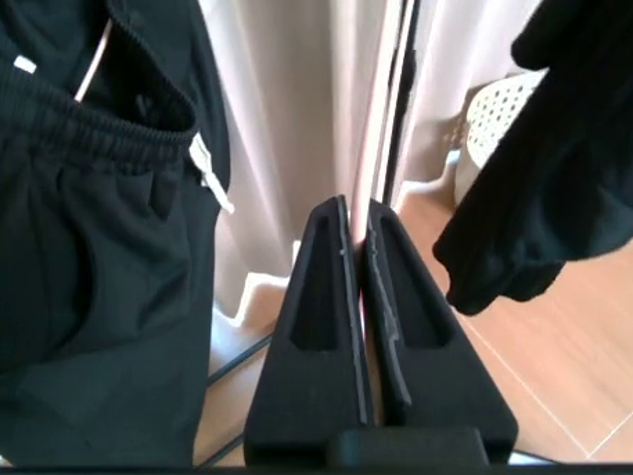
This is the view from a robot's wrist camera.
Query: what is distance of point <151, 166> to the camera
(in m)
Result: Roughly 0.336 metres from the viewpoint.
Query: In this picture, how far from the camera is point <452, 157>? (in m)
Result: The depth is 1.358 metres.
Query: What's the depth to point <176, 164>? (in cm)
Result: Looks like 36.3 centimetres.
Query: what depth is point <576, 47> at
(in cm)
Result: Point <576, 47> sits about 44.0 centimetres away.
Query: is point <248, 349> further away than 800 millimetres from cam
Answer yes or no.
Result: Yes.
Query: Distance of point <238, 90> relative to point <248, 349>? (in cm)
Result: About 72.5 centimetres, straight-line.
